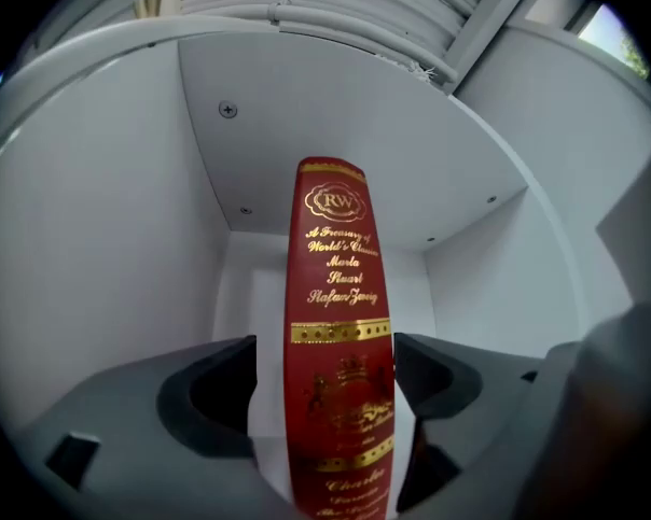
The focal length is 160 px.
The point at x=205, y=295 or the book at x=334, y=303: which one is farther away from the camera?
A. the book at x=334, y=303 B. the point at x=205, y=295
B

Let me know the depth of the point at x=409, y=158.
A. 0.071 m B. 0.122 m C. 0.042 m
B

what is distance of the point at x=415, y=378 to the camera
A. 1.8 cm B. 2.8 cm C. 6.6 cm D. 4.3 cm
C

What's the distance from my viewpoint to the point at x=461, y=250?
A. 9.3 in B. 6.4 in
A

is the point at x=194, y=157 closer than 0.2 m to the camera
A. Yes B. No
A

